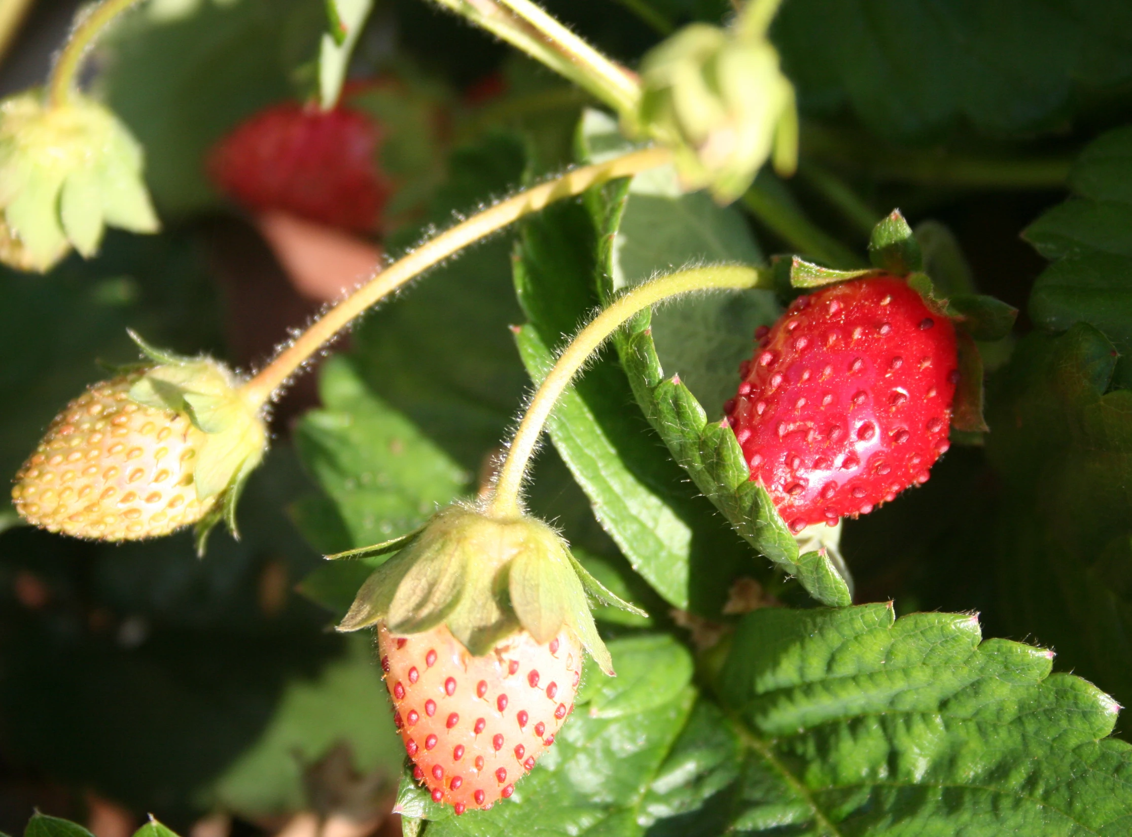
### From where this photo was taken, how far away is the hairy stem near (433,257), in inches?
4.1 in

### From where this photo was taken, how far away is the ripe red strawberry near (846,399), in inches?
3.9 in

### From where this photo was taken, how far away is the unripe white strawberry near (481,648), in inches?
3.6 in

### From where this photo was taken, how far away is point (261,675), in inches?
6.0 in

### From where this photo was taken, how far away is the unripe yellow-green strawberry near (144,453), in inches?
4.0 in

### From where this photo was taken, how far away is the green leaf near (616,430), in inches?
4.3 in

